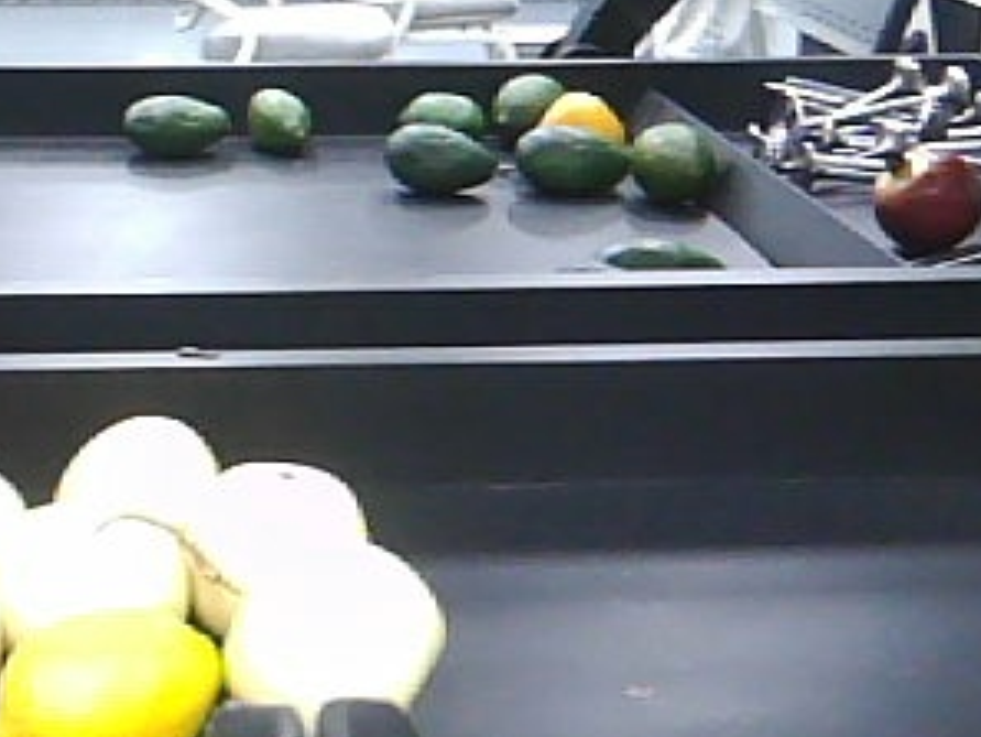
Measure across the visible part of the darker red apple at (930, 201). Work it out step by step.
True size: about 7.4 cm
Endpoints: (893, 163), (965, 236)
Apparent size = sqrt((965 - 893)^2 + (236 - 163)^2) = 103 px
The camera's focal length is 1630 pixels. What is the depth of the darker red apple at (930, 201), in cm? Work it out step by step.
Distance from the camera = focal length * true size / apparent size = 1630 * 7.4 / 103 = 117.1 cm
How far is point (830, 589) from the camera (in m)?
0.755
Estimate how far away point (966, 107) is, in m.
1.524
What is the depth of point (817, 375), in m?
0.847
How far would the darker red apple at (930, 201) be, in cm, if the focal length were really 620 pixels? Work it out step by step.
Distance from the camera = focal length * true size / apparent size = 620 * 7.4 / 103 = 44.5 cm
